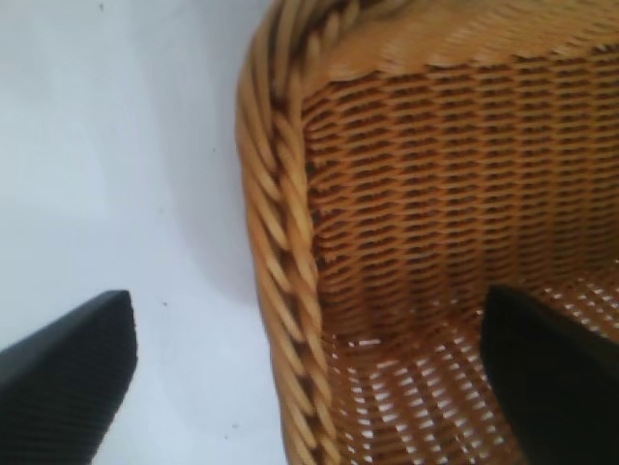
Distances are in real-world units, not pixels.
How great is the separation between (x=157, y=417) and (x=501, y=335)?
17.2 centimetres

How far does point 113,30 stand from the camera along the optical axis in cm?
17.9

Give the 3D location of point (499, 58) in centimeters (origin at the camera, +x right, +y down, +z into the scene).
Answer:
(8.1, -7.0, 22.1)

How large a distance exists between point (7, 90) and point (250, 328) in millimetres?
134

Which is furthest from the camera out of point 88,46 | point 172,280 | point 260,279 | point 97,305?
point 172,280

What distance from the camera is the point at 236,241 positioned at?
8.48 inches

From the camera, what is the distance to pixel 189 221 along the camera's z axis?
206 millimetres

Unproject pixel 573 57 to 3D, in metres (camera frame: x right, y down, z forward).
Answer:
(0.119, -0.075, 0.233)

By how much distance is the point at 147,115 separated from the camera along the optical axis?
7.47 inches

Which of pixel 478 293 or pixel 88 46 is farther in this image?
pixel 478 293

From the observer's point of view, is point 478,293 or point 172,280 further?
point 478,293

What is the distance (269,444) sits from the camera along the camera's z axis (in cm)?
25.7

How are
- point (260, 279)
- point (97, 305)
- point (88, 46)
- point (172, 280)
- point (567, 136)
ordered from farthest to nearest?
point (567, 136) → point (172, 280) → point (88, 46) → point (260, 279) → point (97, 305)

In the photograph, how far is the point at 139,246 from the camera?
20.1 cm

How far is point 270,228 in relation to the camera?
12.8cm

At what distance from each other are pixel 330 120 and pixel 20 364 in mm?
149

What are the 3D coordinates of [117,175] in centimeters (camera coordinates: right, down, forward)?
(-7.6, -1.7, 19.1)

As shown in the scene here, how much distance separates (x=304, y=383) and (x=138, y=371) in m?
0.108

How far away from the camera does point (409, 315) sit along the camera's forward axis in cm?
24.8

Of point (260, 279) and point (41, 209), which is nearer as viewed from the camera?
point (260, 279)

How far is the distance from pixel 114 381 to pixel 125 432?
13.2 cm

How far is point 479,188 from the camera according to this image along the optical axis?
0.239 m

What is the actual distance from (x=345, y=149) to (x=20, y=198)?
125 mm
